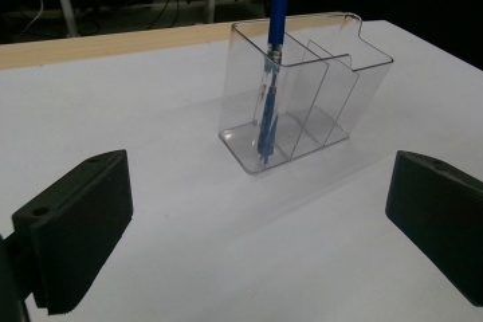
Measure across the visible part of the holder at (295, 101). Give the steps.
Real size ~ 13.1 cm
Edges: (223, 100), (377, 84)
Size in the image = sqrt((377 - 223)**2 + (100 - 84)**2) = 155 px
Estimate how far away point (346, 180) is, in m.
0.255
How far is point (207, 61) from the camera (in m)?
0.360
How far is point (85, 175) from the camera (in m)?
0.075
